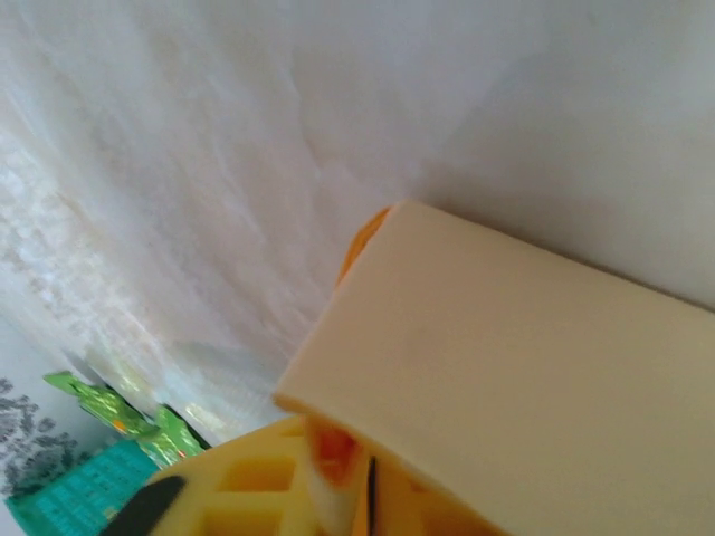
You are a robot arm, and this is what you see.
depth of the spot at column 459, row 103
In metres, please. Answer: 0.056
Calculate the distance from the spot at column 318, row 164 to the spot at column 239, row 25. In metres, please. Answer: 0.024
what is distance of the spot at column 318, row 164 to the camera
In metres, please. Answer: 0.075
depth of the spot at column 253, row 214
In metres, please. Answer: 0.095
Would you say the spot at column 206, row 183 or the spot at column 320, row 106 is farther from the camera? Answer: spot at column 206, row 183
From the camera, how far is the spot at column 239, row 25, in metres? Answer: 0.066
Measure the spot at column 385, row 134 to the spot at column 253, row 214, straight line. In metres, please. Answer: 0.041
